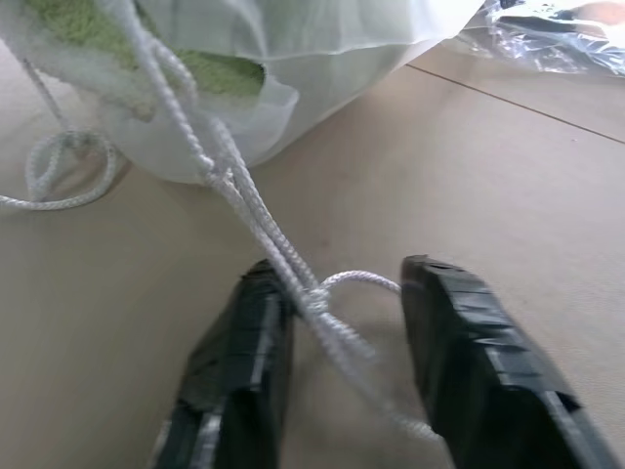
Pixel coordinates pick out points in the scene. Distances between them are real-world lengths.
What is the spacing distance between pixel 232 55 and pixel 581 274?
4.46 inches

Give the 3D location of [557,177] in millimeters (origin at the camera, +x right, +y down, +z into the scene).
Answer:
(91, -21, 139)

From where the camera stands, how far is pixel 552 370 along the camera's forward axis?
6.0 cm

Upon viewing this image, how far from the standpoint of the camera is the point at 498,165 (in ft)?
0.47

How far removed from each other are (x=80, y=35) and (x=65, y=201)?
65mm

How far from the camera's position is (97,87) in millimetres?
95

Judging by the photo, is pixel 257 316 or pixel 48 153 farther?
pixel 48 153

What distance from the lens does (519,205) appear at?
0.13 meters

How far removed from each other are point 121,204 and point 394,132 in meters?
0.11

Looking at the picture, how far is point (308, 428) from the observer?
0.08m

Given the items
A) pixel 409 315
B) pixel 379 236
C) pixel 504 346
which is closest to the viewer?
pixel 504 346

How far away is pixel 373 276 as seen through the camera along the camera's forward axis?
0.11m

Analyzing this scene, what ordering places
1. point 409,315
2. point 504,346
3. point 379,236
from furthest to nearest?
point 379,236 > point 409,315 > point 504,346

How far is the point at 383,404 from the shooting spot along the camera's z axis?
85mm

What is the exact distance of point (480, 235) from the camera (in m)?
0.12

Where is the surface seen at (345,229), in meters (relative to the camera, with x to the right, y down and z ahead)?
(0.012, -0.002, 0.123)

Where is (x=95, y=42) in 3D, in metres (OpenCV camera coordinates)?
(-0.049, -0.045, 0.089)

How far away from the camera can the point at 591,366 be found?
0.312 feet

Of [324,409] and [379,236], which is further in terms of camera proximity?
[379,236]

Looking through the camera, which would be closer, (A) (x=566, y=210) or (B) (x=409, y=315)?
(B) (x=409, y=315)

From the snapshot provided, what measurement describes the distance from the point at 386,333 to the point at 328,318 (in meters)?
0.02

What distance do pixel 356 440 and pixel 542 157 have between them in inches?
4.96

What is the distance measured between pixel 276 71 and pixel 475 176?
84mm
